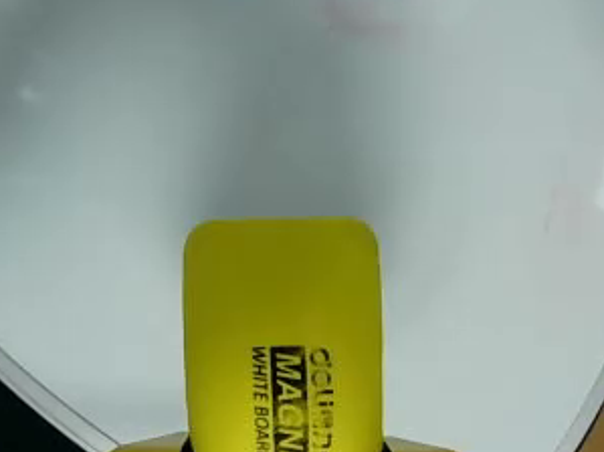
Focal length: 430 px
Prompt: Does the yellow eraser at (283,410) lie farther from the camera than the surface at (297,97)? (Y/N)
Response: N.

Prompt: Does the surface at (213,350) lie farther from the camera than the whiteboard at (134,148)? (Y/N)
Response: N.

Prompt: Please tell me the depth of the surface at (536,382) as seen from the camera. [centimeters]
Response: 21.8 centimeters.

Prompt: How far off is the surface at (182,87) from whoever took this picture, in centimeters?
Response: 22.4 centimeters.

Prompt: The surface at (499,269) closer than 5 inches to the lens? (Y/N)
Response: N.

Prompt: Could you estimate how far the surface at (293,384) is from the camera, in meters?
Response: 0.087 meters.

